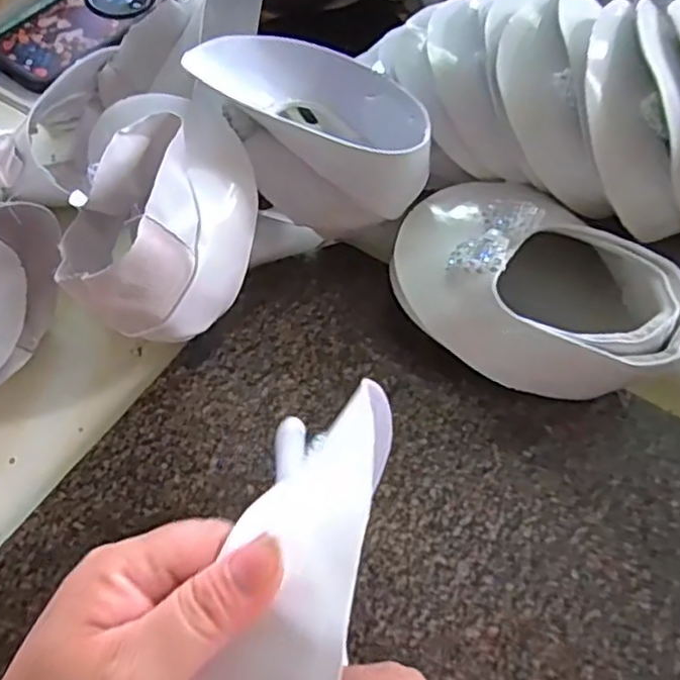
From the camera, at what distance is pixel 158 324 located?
361 millimetres

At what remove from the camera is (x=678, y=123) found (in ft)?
1.222

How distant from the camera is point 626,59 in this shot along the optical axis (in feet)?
1.228

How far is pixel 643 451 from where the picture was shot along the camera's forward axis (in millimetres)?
396

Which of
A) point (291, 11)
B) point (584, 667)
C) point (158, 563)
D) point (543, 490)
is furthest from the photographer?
point (291, 11)

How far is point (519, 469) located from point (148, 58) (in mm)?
357

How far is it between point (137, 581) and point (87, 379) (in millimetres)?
211

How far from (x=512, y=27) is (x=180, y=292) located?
24.3 cm

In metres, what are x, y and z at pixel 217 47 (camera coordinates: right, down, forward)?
(-0.079, -0.189, 0.415)

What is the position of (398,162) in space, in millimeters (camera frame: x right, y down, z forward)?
(33, -105, 397)

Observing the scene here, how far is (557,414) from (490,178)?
150mm

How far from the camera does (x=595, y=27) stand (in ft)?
1.261

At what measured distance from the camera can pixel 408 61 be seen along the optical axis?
0.429 metres

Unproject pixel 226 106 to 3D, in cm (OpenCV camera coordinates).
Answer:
(-7.1, -14.5, 40.3)

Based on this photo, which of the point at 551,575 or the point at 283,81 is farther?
the point at 283,81

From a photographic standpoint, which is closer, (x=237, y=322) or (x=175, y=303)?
(x=175, y=303)

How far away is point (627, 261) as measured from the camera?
15.63 inches

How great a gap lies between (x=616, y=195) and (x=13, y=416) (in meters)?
0.375

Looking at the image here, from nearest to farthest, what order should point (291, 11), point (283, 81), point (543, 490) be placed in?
1. point (543, 490)
2. point (283, 81)
3. point (291, 11)

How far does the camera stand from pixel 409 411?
39.7 centimetres

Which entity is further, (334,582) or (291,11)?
(291,11)

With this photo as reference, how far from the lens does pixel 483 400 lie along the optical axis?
0.404m

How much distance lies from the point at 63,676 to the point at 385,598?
7.00 inches
